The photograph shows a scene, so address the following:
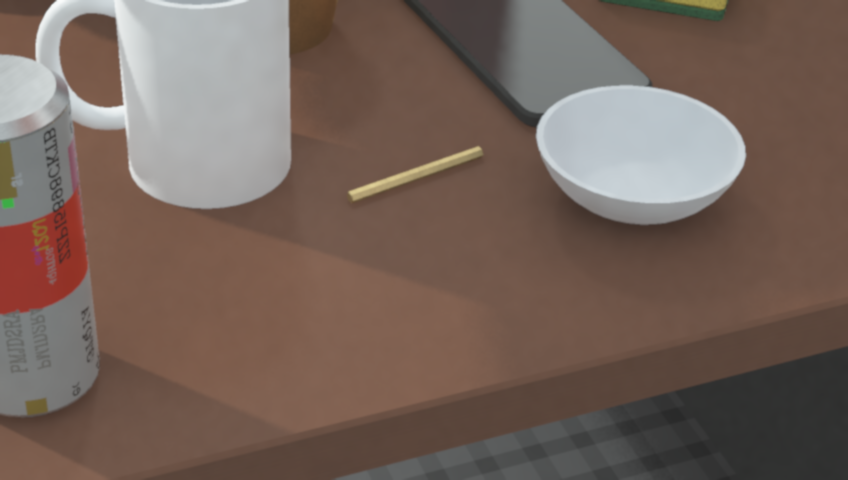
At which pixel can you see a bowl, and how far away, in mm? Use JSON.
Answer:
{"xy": [639, 152], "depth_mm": 778}

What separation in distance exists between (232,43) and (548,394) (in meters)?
0.197

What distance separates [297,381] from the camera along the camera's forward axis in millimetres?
651

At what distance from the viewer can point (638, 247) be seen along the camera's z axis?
72.8cm

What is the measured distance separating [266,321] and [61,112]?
0.151m

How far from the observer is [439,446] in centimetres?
66.1

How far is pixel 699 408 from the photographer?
176.2 centimetres

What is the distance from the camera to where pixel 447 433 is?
2.159 feet

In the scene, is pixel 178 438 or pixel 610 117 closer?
pixel 178 438

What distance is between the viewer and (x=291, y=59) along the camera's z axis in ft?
2.766

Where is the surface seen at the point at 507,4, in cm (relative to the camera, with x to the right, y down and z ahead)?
(4.5, -12.6, 88.0)

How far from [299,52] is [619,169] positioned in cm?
18.6

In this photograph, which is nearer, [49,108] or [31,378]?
[49,108]

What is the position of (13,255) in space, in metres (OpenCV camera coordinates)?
(-0.144, 0.005, 0.578)

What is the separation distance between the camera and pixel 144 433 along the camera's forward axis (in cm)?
62.5

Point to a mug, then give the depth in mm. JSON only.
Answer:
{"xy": [193, 94], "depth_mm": 703}

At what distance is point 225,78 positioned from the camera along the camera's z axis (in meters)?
0.701

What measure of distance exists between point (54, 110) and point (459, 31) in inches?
13.15
